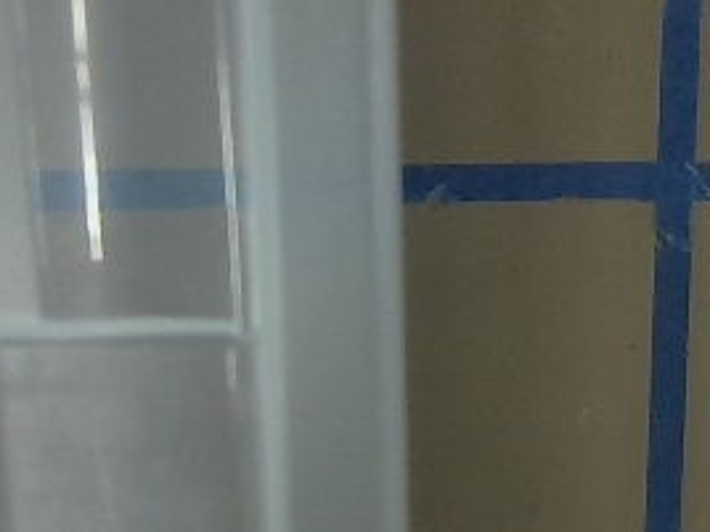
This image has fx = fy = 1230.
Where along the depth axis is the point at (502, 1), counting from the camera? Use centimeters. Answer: about 30 centimeters
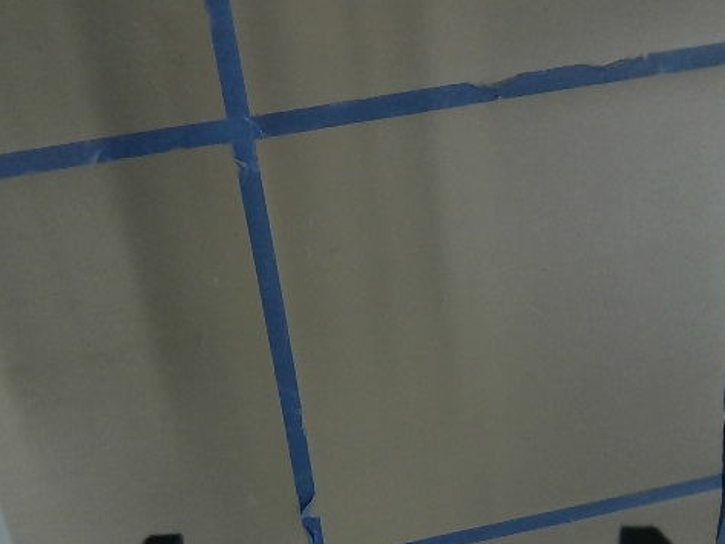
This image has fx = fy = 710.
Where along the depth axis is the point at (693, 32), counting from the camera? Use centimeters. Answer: about 33 centimeters
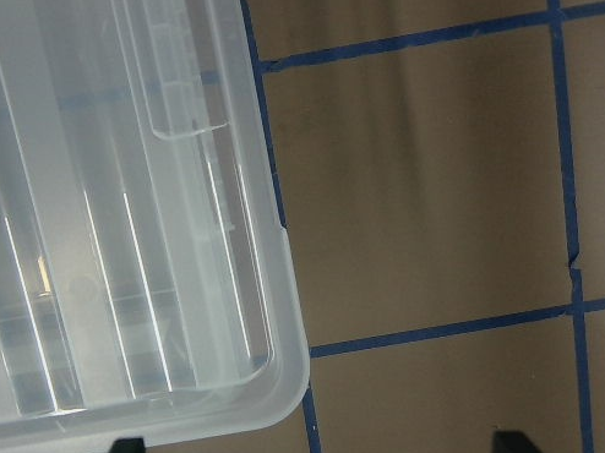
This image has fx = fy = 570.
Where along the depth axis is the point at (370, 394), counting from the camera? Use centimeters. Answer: about 50 centimeters
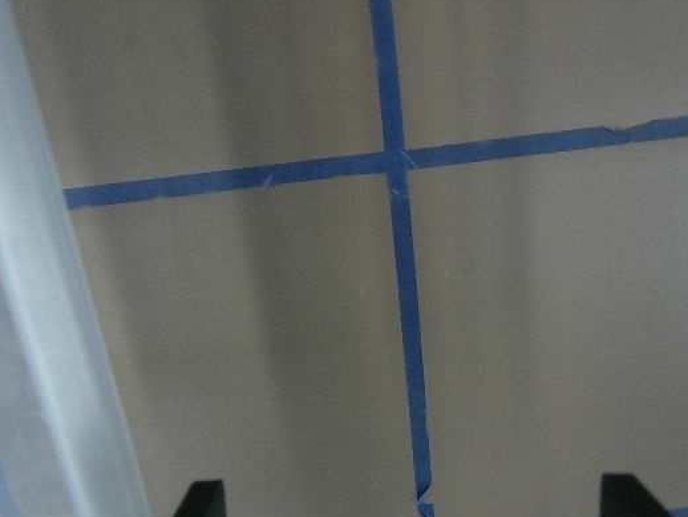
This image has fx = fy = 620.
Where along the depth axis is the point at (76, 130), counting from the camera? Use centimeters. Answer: about 29 centimeters
